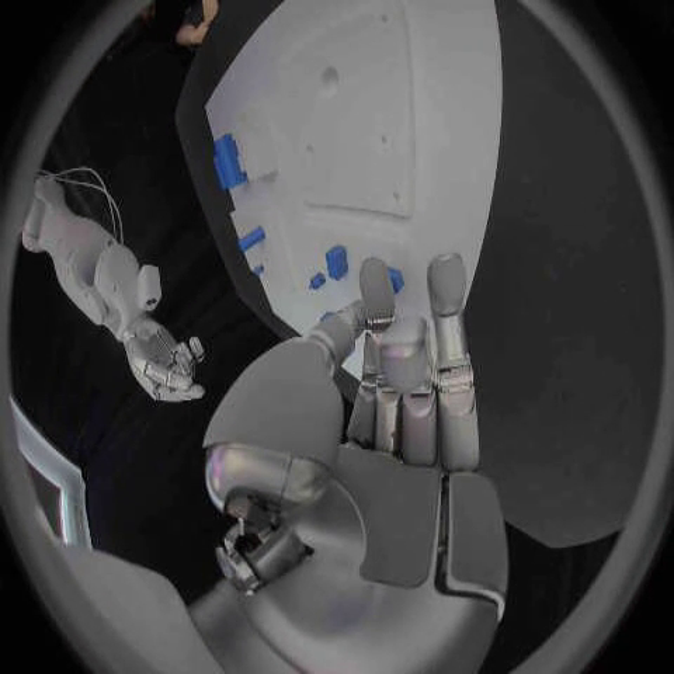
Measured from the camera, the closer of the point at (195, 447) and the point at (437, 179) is the point at (437, 179).
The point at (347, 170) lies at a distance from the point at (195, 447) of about 41 in.
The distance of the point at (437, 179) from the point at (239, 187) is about 12 in.
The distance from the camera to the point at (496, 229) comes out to 4 in.
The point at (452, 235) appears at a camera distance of 4 in.
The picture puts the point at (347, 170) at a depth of 5 in.
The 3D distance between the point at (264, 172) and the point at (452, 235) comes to 8 in.
